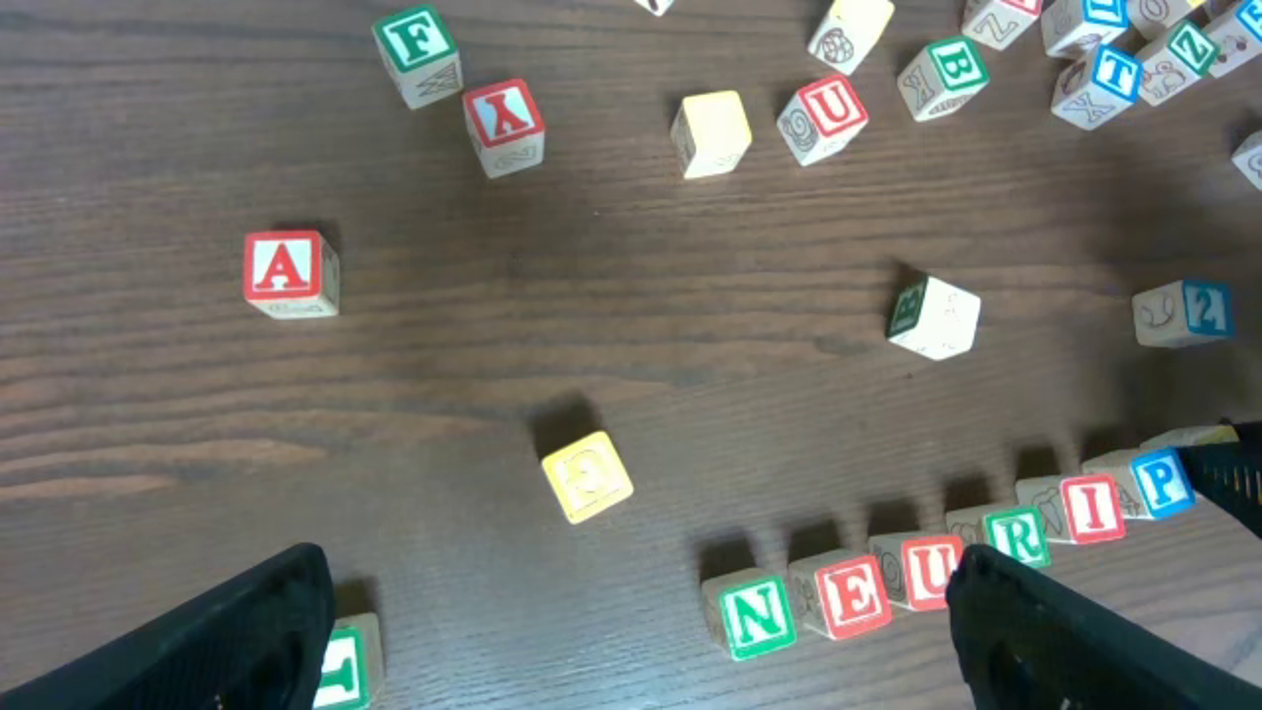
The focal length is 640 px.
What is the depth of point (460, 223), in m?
0.315
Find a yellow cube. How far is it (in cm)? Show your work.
Position in the image: (712, 137)
Opposite edges: (700, 96), (722, 172)
Size in pixels = √((722 - 700)² + (172 - 96)²) = 79 px
Real size ≈ 3.9 cm
Depth = focal length · real size / size in pixels = 640 · 3.9 / 79 = 31.6 cm
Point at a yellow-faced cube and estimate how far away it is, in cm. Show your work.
Position in the image: (588, 480)
Opposite edges: (571, 444), (604, 509)
Size in pixels = √((604 - 571)² + (509 - 444)²) = 73 px
Real size ≈ 3.1 cm
Depth = focal length · real size / size in pixels = 640 · 3.1 / 73 = 27.2 cm
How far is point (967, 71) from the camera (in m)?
0.348
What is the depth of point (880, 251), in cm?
35.1
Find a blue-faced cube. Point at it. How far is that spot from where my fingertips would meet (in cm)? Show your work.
Where the fingertips would meet: at (629, 582), depth ≈ 9.5 cm
Blue-faced cube: at (1180, 308), depth ≈ 34.2 cm
Forward = object depth - fingertip depth = 34.2 - 9.5 = 24.7 cm
Right of the fingertips ≈ 29.5 cm
Down from the fingertips ≈ -5.9 cm
Straight-line distance = √(forward² + right² + down²) = √(24.7² + 29.5² + (-5.9)²) = 38.9 cm
